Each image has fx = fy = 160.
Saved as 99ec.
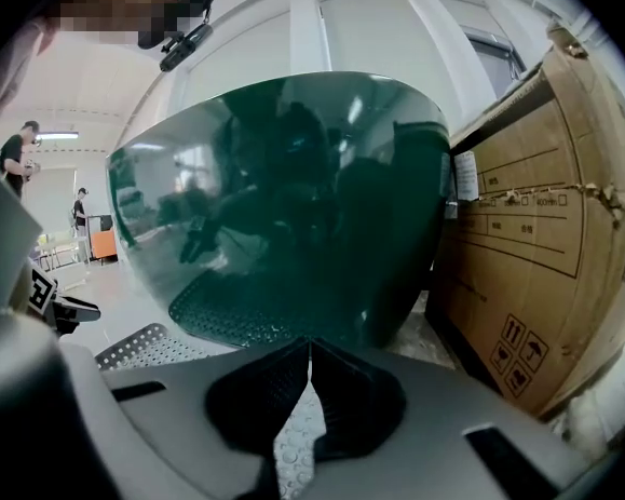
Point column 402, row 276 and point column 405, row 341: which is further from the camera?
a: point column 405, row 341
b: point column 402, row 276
a
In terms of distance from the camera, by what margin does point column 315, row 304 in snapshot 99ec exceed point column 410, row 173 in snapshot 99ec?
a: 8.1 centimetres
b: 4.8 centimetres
a
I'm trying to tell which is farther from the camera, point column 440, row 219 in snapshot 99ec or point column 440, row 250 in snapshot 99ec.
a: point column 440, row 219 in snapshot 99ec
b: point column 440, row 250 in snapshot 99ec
b
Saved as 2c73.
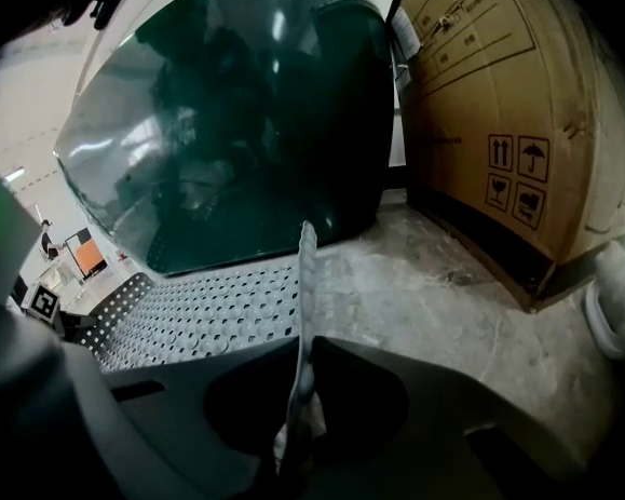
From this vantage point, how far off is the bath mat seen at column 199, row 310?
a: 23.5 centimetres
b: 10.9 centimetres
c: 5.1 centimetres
a
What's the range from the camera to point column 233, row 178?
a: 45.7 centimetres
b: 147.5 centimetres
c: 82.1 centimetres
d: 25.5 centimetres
d
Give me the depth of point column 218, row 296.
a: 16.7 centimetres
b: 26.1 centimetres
b
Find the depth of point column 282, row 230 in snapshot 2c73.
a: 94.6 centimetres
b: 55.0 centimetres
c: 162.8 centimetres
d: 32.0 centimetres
d
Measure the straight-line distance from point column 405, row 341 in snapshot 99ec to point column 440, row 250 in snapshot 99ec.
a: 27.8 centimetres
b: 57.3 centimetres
a
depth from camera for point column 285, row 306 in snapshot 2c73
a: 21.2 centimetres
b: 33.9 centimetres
a
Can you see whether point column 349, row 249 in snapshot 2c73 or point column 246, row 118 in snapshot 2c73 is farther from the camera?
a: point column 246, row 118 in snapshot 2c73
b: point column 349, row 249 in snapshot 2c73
b
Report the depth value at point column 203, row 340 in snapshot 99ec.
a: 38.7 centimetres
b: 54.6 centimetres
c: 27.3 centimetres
a
